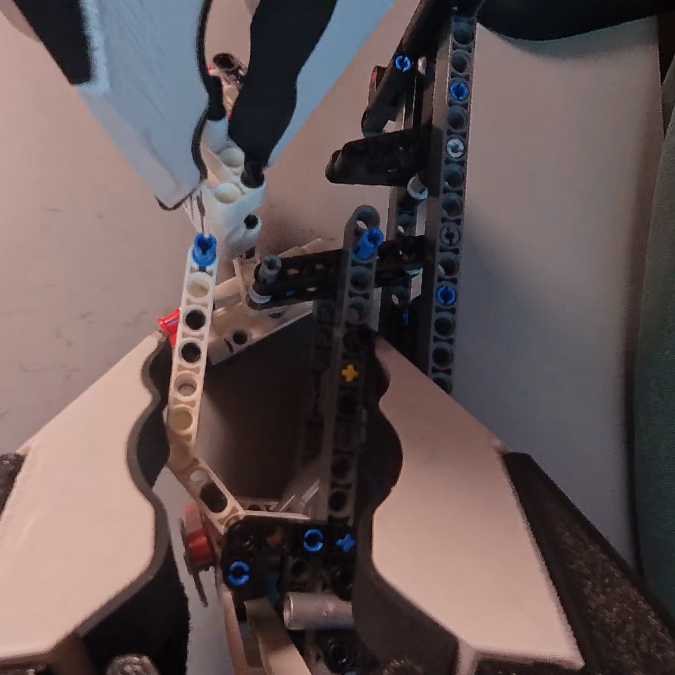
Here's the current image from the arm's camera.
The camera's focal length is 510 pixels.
what is distance of the spot at (569, 429) to the camera Answer: Roughly 0.229 m
In three-dimensional space, how far apart are the spot at (99, 484) and the spot at (331, 51)? Answer: Roughly 0.097 m
Are the camera and the spot at (99, 484) separated by more than 0.05 m? Answer: Yes
Which is farther from the spot the photo was taken from, the spot at (221, 549) or the spot at (355, 244)? Answer: The spot at (355, 244)
What is the depth value of the spot at (160, 134)? Answer: Roughly 0.102 m
Which is closer to the camera if you compare the spot at (166, 203) and the spot at (331, 51)? Answer: The spot at (331, 51)
